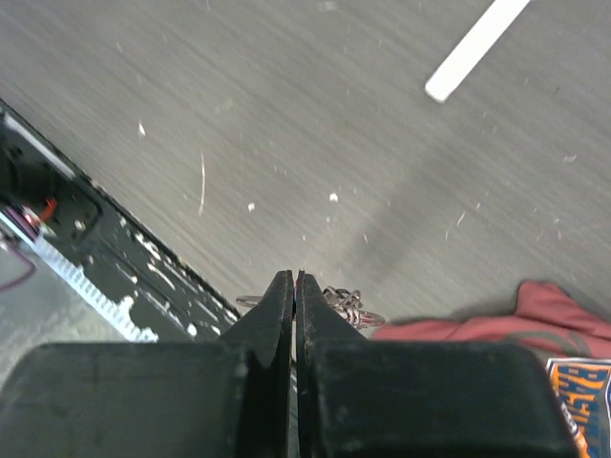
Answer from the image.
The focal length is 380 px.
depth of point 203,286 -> 0.499 m
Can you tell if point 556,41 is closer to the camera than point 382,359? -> no
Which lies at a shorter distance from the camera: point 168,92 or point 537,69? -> point 537,69
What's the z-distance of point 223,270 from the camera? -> 0.493 m
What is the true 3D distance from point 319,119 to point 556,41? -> 0.285 m
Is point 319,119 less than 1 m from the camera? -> yes
